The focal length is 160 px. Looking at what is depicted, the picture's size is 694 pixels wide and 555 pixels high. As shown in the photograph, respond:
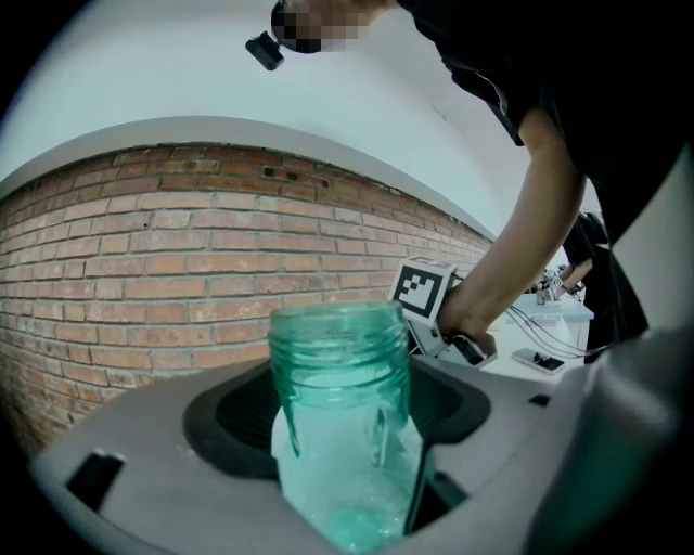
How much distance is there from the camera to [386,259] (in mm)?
630

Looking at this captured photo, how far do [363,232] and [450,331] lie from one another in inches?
18.74

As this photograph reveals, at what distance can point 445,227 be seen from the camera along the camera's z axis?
0.942 meters

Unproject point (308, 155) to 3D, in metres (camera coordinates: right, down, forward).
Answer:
(-0.112, -0.386, 0.449)

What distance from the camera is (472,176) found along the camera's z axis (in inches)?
44.11

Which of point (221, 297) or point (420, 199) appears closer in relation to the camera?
point (221, 297)

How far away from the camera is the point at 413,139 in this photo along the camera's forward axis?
64.3cm

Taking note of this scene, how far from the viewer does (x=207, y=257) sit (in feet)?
1.107

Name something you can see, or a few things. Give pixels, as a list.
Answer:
- upright translucent green plastic bottle [338, 373]

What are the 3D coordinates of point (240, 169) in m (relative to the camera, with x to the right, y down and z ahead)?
(-0.308, -0.318, 0.389)

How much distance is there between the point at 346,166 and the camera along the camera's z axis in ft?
1.698

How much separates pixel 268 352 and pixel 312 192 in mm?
501

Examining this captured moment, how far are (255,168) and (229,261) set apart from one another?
298mm

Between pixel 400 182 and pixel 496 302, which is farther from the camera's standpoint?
pixel 400 182

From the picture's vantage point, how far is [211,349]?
12.41 inches

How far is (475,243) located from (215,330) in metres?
1.835

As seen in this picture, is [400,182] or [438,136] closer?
[400,182]

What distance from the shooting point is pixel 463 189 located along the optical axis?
35.07 inches
